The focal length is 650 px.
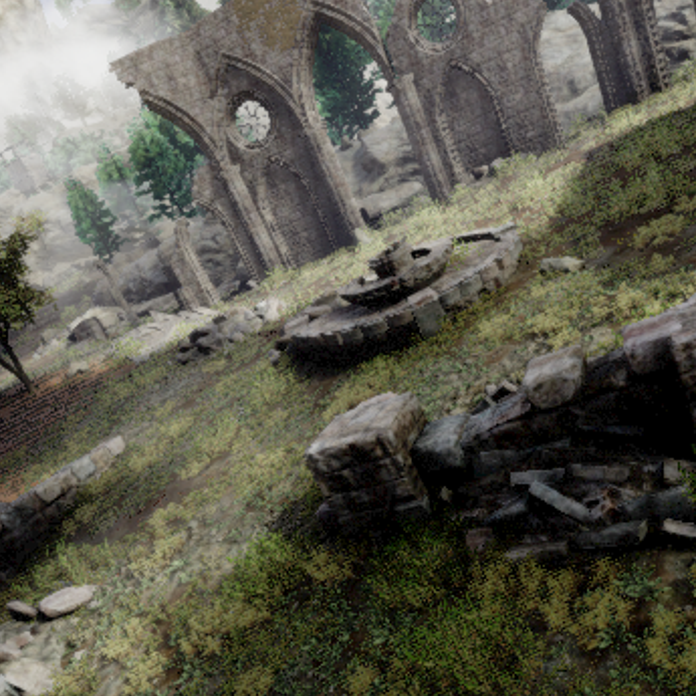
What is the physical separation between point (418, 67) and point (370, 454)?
2172cm

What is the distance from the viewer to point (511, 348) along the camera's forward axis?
1191 centimetres

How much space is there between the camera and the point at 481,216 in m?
20.7

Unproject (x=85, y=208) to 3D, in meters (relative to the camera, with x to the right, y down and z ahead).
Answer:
(-23.26, -11.83, 63.42)

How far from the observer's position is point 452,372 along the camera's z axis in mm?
12233

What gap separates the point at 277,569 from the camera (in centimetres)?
904

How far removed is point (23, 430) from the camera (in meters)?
24.6

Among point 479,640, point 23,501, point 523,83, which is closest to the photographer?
point 479,640

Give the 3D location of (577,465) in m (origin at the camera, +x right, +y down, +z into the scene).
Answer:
(2.61, 1.33, 7.01)

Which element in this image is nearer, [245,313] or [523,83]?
[245,313]

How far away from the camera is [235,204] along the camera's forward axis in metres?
29.2

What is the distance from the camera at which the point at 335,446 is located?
8.28m

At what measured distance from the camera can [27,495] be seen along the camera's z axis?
595 inches

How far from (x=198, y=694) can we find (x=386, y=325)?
8630 millimetres

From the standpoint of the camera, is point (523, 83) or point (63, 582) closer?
point (63, 582)

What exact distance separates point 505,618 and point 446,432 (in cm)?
261

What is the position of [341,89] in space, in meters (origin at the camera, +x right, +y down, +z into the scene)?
(-0.15, -18.11, 50.86)

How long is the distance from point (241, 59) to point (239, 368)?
46.6 feet

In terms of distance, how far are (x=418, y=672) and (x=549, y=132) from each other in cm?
2390

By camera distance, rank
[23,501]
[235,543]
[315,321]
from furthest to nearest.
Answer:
1. [315,321]
2. [23,501]
3. [235,543]

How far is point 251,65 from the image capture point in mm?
27697

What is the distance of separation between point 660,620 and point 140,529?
1040 centimetres

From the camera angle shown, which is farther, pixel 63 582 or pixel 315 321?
pixel 315 321
